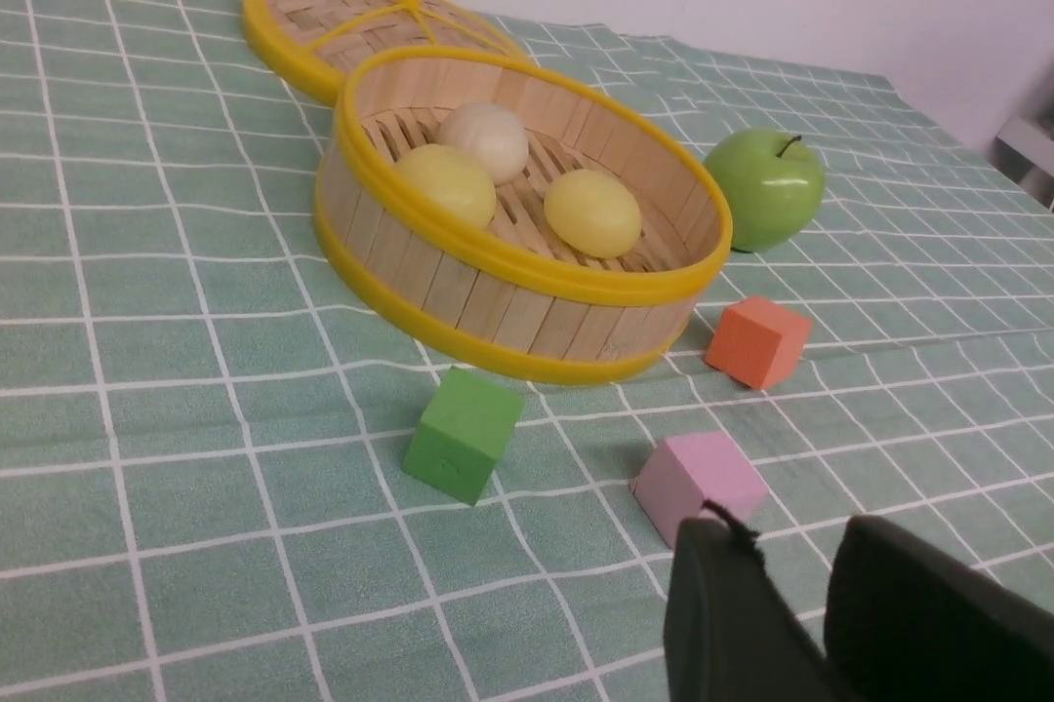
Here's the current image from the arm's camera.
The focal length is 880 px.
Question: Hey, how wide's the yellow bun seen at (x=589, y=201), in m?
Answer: Approx. 0.054 metres

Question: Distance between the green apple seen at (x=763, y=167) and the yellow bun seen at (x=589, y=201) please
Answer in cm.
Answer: Approx. 14.5 centimetres

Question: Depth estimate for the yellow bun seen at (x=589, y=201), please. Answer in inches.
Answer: Approx. 18.2 inches

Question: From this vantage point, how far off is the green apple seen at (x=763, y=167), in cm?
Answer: Approx. 54.0 centimetres

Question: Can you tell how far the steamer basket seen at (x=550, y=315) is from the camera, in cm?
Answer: Approx. 39.8 centimetres

